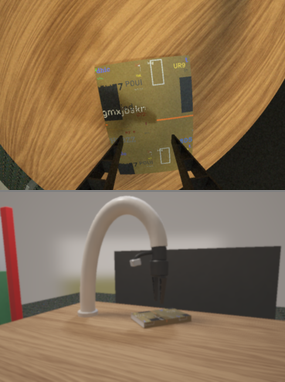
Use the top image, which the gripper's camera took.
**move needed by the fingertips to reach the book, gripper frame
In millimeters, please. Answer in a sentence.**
The move that takes the tool tip to the book, in its own frame, is 1 millimetre to the right, 19 millimetres up and 51 millimetres forward.

